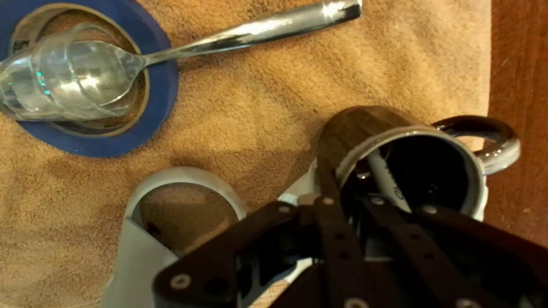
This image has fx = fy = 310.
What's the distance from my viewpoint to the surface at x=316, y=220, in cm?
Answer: Around 11.1 cm
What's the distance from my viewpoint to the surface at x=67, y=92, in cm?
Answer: Around 16.7 cm
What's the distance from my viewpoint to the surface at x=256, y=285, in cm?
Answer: Around 10.7 cm
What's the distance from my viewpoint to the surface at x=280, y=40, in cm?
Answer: Around 21.4 cm
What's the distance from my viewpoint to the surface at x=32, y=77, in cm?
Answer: Around 16.6 cm
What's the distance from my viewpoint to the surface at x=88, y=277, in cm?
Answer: Around 28.6 cm
